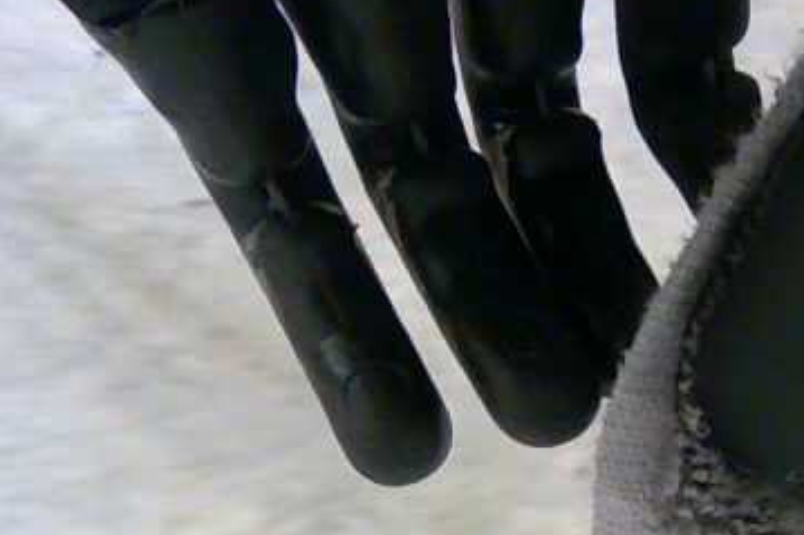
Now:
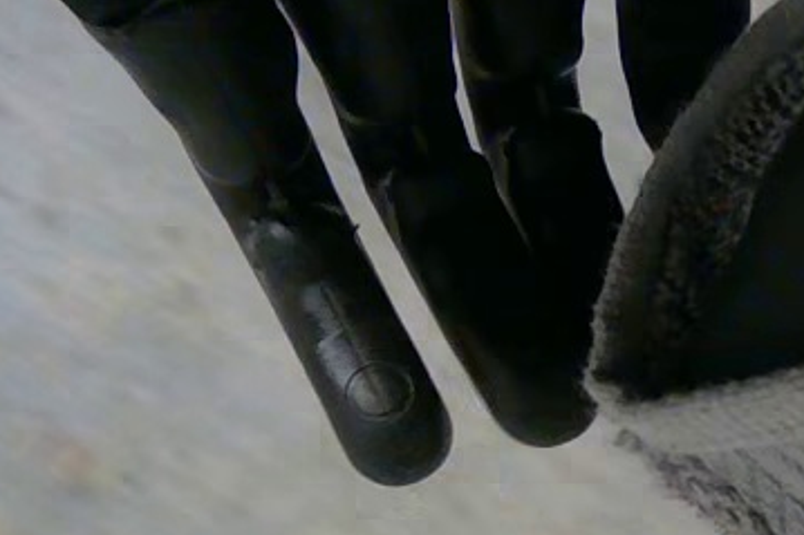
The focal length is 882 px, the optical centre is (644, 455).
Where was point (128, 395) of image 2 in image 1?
out of view
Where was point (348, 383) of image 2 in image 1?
moved
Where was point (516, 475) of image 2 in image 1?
out of view
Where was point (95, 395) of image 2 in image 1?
out of view
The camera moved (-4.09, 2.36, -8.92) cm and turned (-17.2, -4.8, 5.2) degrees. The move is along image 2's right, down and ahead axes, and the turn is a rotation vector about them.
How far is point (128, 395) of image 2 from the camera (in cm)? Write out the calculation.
Match in image 1: out of view, so can't triangulate
Estimated depth ≈ 51.2 cm
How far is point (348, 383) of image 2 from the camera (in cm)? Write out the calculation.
Match in image 1: it moved, so can't triangulate
Estimated depth ≈ 12.1 cm
